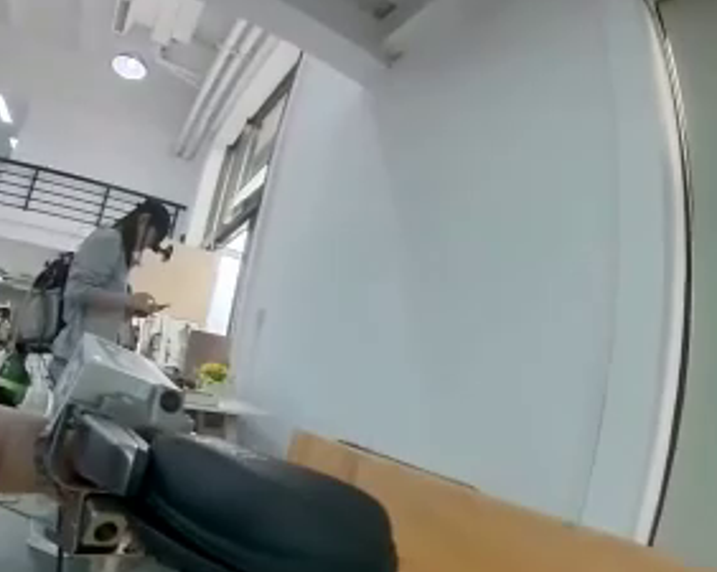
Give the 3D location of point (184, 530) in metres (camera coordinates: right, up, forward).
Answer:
(-0.077, -0.101, 0.133)

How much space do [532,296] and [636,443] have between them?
415 millimetres

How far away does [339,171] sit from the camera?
200.2 centimetres

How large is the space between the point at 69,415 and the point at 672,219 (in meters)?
0.99

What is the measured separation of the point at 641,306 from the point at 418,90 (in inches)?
54.22

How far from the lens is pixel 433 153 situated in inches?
55.90

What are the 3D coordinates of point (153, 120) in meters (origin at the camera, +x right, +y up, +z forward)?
(-2.646, 2.301, 4.834)

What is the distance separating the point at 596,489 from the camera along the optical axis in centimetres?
56.9

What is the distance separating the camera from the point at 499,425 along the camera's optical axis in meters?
0.80

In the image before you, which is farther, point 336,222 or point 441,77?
point 336,222

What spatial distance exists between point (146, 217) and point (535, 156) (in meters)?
1.35

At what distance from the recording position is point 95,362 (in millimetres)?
229

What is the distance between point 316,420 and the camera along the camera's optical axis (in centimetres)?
135.9

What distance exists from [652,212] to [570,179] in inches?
9.51

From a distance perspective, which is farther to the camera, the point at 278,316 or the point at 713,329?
the point at 278,316

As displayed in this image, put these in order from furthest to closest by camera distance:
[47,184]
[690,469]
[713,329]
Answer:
[47,184] > [713,329] > [690,469]

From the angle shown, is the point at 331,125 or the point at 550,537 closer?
the point at 550,537

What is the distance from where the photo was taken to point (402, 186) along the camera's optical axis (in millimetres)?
1496

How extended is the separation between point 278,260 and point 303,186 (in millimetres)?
471

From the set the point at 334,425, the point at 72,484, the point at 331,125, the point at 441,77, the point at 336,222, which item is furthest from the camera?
the point at 331,125

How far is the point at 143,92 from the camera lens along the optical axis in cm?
478.4

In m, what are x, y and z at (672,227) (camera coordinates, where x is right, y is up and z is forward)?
(0.633, 0.157, 0.677)

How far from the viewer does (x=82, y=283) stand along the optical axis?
1189 mm
